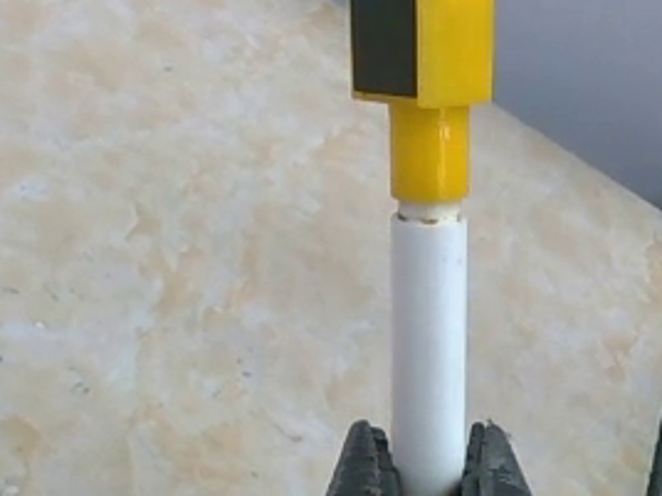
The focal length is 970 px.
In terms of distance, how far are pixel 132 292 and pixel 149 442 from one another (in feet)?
0.272

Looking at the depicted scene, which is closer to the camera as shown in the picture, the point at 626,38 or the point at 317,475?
the point at 317,475

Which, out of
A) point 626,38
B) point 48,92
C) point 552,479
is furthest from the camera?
point 626,38

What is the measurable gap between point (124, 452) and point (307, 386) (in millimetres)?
98

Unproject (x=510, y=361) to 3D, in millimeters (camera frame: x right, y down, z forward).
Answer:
(101, 64, 534)

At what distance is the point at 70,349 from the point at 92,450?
2.03 inches

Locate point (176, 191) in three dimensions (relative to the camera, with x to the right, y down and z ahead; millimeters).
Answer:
(-81, -29, 527)

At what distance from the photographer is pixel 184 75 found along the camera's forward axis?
1.959 ft

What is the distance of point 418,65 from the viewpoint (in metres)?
0.101

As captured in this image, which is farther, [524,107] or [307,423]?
[524,107]

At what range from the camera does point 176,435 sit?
16.73 inches

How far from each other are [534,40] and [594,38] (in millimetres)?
44

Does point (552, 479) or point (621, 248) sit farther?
point (621, 248)

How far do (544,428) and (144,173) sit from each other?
253 mm

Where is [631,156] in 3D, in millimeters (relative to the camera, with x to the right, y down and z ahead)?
(237, -72, 752)

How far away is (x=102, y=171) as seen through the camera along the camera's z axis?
1.694ft

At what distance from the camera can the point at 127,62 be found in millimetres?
584

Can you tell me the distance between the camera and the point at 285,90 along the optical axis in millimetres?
624

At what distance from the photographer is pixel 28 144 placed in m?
0.511

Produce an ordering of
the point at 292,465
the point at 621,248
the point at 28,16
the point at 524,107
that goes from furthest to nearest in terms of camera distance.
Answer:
the point at 524,107 > the point at 621,248 > the point at 28,16 > the point at 292,465

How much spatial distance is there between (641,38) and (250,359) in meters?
0.407

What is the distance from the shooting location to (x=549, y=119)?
760 millimetres

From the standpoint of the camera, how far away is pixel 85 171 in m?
0.512
